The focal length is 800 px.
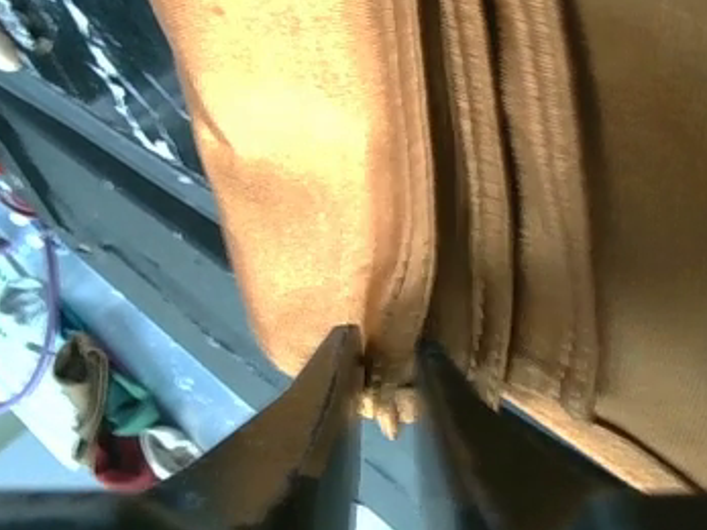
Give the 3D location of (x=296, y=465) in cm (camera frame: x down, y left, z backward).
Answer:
(2.1, 0.6, -8.6)

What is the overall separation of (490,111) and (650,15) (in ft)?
0.088

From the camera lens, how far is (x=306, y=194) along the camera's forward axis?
0.439 ft

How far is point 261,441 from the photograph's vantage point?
0.093 metres

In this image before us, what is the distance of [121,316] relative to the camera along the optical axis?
53.7cm

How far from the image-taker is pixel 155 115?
0.221 meters

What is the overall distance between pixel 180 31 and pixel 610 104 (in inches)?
2.70

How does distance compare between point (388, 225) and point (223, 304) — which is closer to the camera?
point (388, 225)

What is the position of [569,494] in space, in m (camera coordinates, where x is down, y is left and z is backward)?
(0.021, -0.020, -0.074)

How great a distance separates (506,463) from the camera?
0.085 meters

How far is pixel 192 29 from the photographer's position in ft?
0.399

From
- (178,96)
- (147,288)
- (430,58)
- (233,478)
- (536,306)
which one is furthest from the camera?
(147,288)

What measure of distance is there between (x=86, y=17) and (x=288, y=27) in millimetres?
122

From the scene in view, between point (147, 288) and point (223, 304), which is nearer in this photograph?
point (223, 304)

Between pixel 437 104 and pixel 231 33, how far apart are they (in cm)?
3.3

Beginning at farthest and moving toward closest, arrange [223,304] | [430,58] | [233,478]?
[223,304] → [430,58] → [233,478]

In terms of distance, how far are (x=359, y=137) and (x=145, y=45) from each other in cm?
9.7

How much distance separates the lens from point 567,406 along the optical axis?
13.9 cm

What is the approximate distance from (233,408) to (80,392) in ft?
1.206

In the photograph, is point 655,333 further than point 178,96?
No

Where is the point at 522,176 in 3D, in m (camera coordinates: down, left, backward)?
(-0.012, -0.023, -0.107)

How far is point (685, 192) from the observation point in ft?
0.292

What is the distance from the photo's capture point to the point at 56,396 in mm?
756
